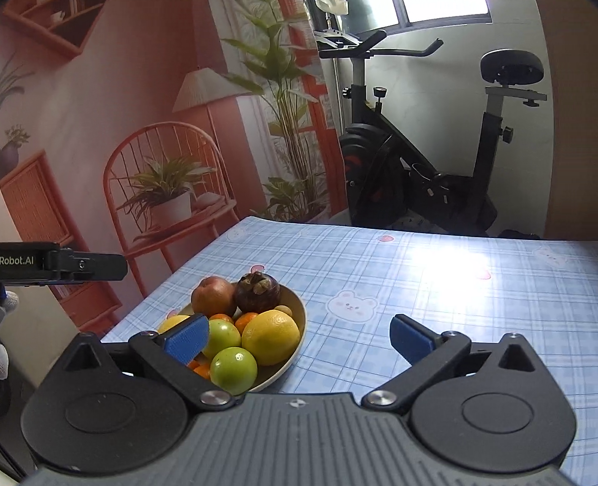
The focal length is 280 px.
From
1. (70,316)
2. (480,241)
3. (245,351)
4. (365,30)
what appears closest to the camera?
(245,351)

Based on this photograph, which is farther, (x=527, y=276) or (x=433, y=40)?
(x=433, y=40)

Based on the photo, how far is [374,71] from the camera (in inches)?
47.19

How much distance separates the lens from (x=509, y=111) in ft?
2.606

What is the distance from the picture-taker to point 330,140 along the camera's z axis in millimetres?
1111

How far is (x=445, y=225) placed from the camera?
1.024m

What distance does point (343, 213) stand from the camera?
4.209ft

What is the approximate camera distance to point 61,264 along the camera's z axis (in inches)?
4.69

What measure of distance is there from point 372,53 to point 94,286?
134.5cm

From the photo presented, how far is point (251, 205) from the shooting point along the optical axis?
1.018 metres

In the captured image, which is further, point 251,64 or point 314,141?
point 314,141

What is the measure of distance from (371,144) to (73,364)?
120.1 cm

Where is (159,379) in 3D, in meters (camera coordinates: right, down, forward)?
(-0.038, 0.037, 0.065)

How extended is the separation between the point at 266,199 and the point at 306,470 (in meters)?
1.034

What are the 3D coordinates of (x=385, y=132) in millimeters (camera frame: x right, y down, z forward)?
(348, -445, 1045)

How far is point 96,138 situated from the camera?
0.644 meters

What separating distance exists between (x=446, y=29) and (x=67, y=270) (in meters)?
1.324

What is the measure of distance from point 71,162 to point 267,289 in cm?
75.1

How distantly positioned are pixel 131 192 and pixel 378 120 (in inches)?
37.25

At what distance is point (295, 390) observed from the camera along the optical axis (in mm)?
261

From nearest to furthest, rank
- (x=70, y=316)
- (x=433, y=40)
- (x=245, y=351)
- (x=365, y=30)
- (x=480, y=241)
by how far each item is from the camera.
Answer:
(x=245, y=351) → (x=480, y=241) → (x=70, y=316) → (x=433, y=40) → (x=365, y=30)

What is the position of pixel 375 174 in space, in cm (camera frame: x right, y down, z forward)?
(32.6, -29.2, 116.3)
